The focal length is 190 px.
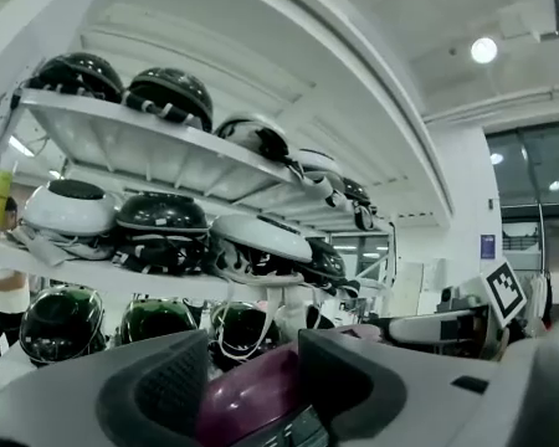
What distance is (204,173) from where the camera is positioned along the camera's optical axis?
75.2 centimetres

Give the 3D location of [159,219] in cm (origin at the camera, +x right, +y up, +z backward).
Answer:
(-29.6, 1.5, -40.9)

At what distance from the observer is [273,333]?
70.5 cm

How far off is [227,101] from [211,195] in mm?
1107

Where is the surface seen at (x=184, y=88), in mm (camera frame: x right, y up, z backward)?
(-243, 374, -412)

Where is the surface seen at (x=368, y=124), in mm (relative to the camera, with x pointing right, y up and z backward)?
(725, 793, -1396)

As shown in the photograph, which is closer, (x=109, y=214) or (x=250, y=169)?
(x=109, y=214)

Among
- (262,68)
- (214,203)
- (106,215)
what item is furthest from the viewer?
(262,68)

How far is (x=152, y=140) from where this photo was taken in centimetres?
48.0

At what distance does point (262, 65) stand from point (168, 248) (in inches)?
58.44

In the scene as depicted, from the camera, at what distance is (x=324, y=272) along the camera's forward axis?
78.0cm

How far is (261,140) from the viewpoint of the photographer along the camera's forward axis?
58.4 cm

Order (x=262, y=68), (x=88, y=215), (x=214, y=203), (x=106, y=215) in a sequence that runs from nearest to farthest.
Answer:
(x=88, y=215) → (x=106, y=215) → (x=214, y=203) → (x=262, y=68)

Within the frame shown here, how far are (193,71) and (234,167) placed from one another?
4.112 ft

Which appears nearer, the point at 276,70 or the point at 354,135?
the point at 276,70

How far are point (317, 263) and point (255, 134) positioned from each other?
570 millimetres

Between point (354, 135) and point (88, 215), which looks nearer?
point (88, 215)

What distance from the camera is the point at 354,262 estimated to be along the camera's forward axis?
16.303 ft

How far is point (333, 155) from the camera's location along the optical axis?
2.341 meters

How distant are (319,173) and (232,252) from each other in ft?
1.494

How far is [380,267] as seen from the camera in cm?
388.7

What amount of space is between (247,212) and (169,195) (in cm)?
75.7

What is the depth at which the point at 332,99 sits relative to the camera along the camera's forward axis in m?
1.237
